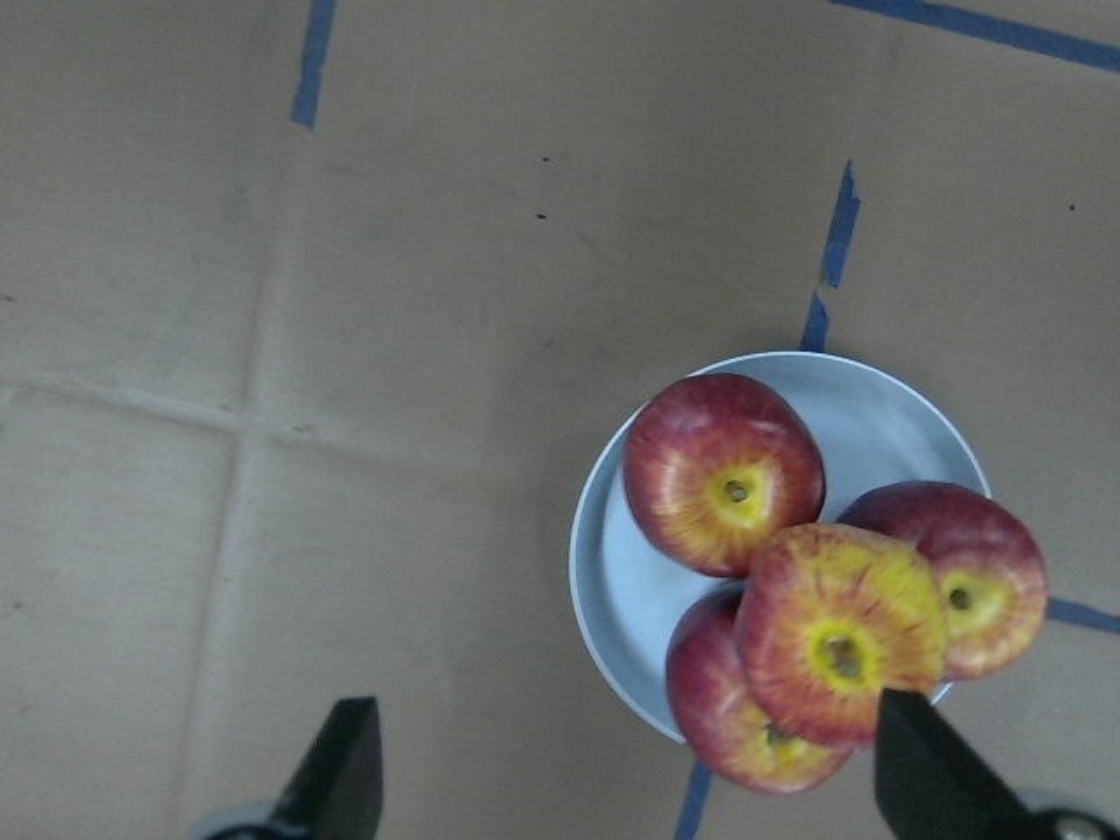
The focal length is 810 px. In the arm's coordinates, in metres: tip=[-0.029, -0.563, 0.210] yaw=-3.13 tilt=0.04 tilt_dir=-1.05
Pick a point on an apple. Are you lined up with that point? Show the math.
Apple: pixel (721, 462)
Going straight down, the gripper lands at: (602, 527)
Error right in the image ≈ 0.041 m
Error up in the image ≈ 0.036 m
Image right, in the arm's axes = (cos(yaw), sin(yaw)) = (cos(-3.13), sin(-3.13)) = (-1.000, -0.012)
Image up, in the arm's axes = (-sin(yaw), cos(yaw)) = (0.012, -1.000)
Move = error right × image right + error up × image up = 0.041 × (-1.000, -0.012) + 0.036 × (0.012, -1.000) = (-0.041, -0.036) m
New position = tip + move = (-0.029, -0.563) + (-0.041, -0.036) = (-0.070, -0.599) m
Length of the move = √((-0.041)² + (-0.036)²) = 0.055 m
Lined up (within 0.02 m)? 0.055 ≥ 0.02, so no
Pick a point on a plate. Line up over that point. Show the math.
Plate: pixel (881, 436)
Going straight down, the gripper lands at: (602, 527)
Error right in the image ≈ 0.122 m
Error up in the image ≈ 0.039 m
Image right, in the arm's axes = (cos(yaw), sin(yaw)) = (cos(-3.13), sin(-3.13)) = (-1.000, -0.012)
Image up, in the arm's axes = (-sin(yaw), cos(yaw)) = (0.012, -1.000)
Move = error right × image right + error up × image up = 0.122 × (-1.000, -0.012) + 0.039 × (0.012, -1.000) = (-0.122, -0.040) m
New position = tip + move = (-0.029, -0.563) + (-0.122, -0.040) = (-0.151, -0.603) m
Length of the move = √((-0.122)² + (-0.040)²) = 0.128 m
Lined up already (within 0.02 m)? 0.128 ≥ 0.02, so no
